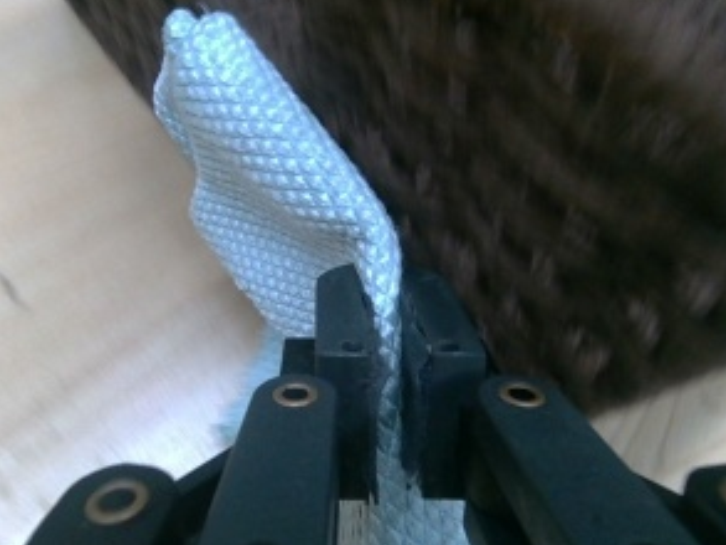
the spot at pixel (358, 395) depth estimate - 8 centimeters
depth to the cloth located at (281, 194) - 11 centimeters
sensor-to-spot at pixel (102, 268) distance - 17 centimeters
